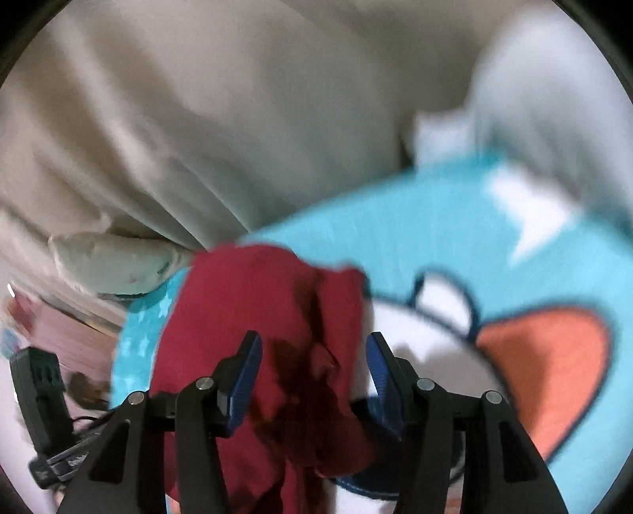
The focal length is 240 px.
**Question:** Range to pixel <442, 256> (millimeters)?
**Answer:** Maybe 162 mm.

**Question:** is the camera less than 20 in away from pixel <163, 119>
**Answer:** Yes.

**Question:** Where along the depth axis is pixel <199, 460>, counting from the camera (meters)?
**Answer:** Pixel <199, 460> sits about 0.042 m away.

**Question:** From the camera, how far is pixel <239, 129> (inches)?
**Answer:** About 8.5 in.

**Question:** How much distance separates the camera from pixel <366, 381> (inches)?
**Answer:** 5.8 in or so.

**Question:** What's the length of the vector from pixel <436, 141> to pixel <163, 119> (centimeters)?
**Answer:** My estimate is 30.1 cm.

